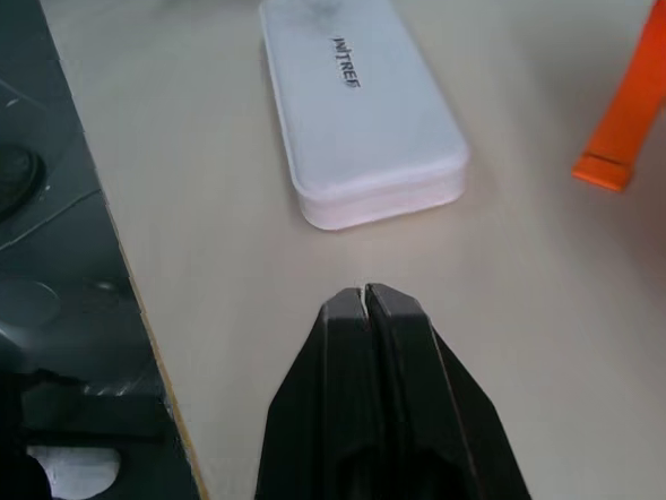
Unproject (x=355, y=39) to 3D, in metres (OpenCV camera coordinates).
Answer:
(0.011, -0.100, 0.213)

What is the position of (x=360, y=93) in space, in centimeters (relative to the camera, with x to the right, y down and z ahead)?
(1.2, -6.7, 19.3)

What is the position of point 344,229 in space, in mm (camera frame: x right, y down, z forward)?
(5, -9, 188)

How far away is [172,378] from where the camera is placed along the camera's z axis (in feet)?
0.540

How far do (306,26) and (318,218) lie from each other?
0.110m

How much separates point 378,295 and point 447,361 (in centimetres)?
1.9

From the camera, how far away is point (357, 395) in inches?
2.44

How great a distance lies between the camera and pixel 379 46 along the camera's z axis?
0.208 meters

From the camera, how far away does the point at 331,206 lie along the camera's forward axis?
17.3cm

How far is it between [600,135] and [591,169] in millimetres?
17

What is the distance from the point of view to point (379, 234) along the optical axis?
0.605ft

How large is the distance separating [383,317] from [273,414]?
0.024 meters

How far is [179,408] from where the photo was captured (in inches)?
6.21

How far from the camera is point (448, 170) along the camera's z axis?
172mm

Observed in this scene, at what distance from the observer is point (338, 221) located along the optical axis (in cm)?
18.0

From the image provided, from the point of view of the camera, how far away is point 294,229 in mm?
195

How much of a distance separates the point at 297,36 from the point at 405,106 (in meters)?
0.074

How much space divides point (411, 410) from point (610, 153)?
0.587 ft
